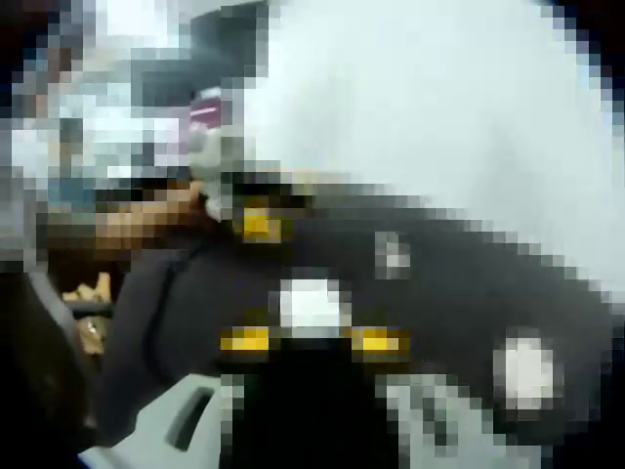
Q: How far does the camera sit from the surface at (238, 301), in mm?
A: 162 millimeters
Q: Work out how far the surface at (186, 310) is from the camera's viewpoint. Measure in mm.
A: 146 millimeters
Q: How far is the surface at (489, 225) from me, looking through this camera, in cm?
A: 38.9 centimeters
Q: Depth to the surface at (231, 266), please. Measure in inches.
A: 8.6 inches
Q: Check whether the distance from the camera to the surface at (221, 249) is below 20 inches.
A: yes
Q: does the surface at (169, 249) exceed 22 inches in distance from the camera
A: no
